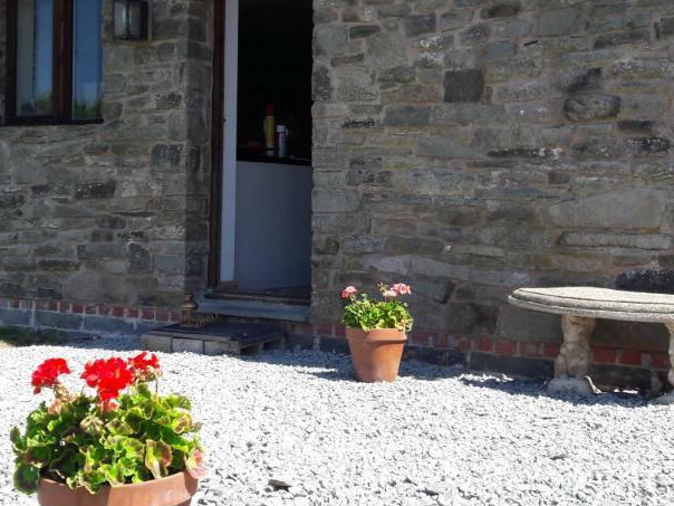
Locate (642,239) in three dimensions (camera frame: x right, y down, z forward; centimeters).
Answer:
(170, -8, 559)

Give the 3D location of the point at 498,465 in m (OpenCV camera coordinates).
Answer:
(0.65, 0.86, 4.08)

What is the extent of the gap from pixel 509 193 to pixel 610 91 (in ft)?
2.76

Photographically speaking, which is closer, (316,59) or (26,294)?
(316,59)

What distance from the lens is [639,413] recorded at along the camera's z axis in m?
4.98

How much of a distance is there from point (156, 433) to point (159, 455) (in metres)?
0.06

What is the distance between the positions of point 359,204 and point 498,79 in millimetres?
1239

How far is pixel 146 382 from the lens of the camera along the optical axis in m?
2.81

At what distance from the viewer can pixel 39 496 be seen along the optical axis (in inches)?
105

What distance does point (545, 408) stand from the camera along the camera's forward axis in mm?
5135

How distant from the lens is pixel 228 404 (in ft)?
16.8

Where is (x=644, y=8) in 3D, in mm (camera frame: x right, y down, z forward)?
(1719, -1370, 5548)

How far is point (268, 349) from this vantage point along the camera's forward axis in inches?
273

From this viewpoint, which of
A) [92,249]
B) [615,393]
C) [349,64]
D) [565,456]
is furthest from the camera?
[92,249]

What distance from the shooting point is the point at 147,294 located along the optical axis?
24.7 ft

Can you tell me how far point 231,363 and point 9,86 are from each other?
3801 mm

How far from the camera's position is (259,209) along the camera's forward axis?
8598 mm

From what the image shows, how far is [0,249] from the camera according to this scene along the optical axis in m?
8.23

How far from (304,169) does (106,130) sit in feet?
7.03

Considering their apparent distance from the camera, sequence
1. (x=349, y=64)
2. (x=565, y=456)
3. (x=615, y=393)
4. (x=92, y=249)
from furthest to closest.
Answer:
(x=92, y=249) > (x=349, y=64) > (x=615, y=393) > (x=565, y=456)

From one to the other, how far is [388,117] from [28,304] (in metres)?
3.59

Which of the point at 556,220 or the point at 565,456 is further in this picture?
the point at 556,220
